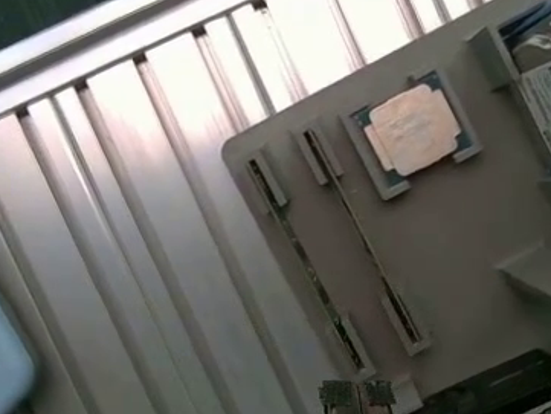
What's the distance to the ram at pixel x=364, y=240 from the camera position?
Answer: The ram at pixel x=364, y=240 sits about 34.3 cm away.
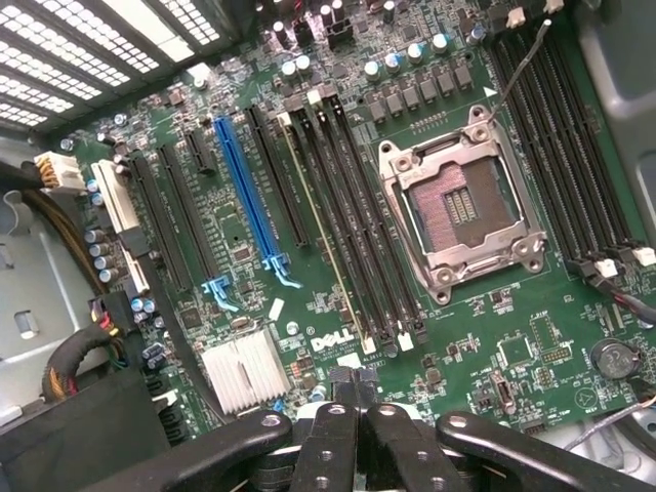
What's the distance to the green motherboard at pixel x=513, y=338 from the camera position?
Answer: The green motherboard at pixel x=513, y=338 sits about 24.0 cm away.
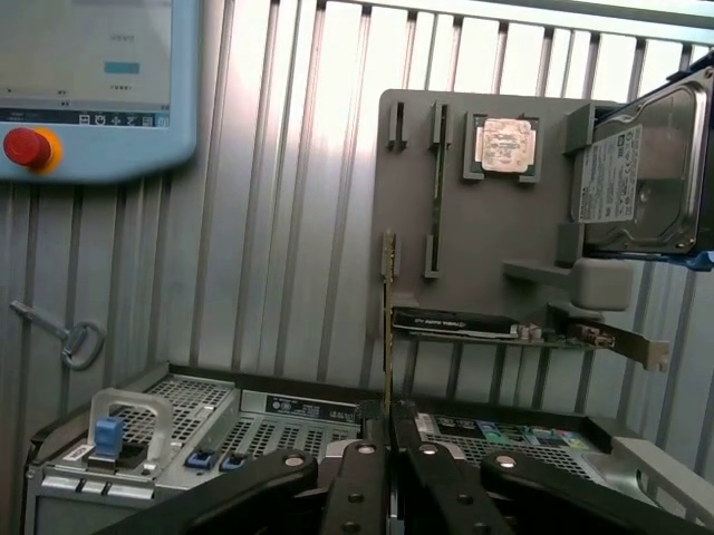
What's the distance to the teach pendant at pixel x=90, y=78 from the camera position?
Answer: The teach pendant at pixel x=90, y=78 sits about 35.3 cm away.
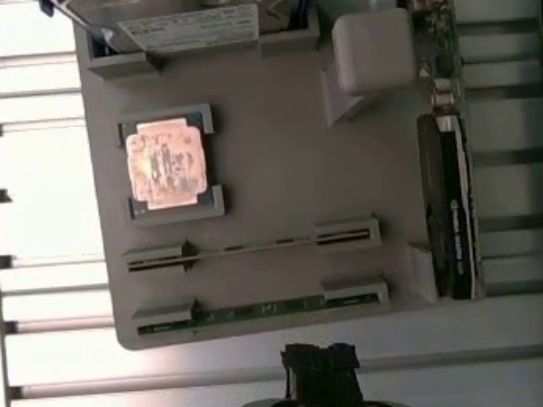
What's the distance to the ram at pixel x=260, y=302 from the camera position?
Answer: The ram at pixel x=260, y=302 sits about 36.5 cm away.
